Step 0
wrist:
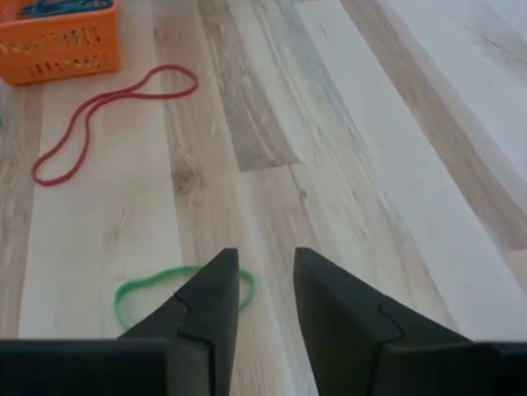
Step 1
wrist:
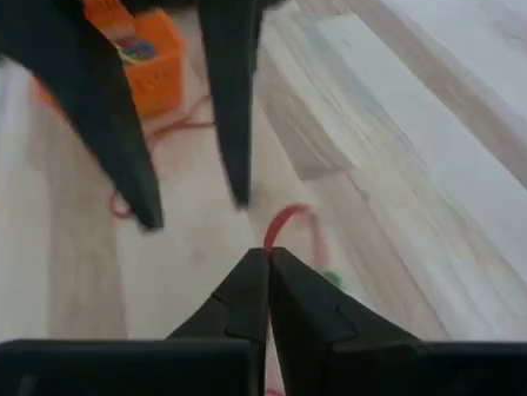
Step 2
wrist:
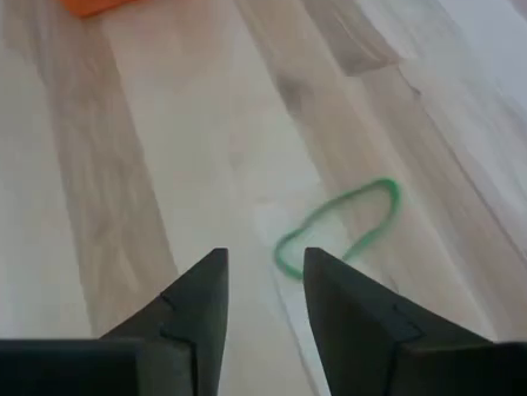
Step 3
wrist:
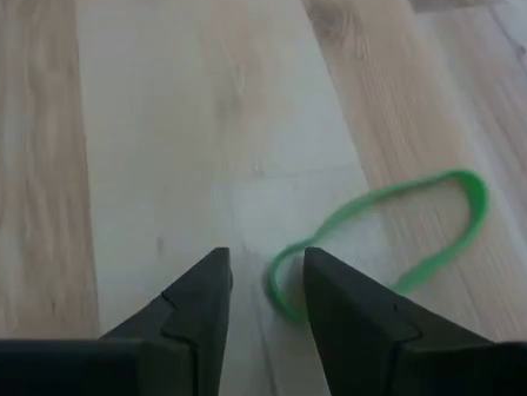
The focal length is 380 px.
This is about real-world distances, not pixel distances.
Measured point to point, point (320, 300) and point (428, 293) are 4.4 cm apart.
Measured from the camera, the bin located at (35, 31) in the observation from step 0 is 24.0 cm away.
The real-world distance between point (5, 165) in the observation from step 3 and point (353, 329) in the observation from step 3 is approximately 11.2 cm.
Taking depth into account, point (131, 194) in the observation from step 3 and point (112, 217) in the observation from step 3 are 0.9 cm apart.
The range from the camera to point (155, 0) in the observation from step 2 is 25.7 cm.
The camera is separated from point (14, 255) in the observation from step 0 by 20.6 cm.
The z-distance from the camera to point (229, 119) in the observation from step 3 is 13.0 cm.
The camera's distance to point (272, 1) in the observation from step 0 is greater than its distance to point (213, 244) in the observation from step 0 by 14.1 cm.
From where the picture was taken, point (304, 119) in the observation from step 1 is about 30.6 cm away.
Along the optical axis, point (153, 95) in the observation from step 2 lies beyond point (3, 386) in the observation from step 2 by 19.2 cm.
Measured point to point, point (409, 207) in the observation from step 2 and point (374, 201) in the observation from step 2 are 1.8 cm apart.
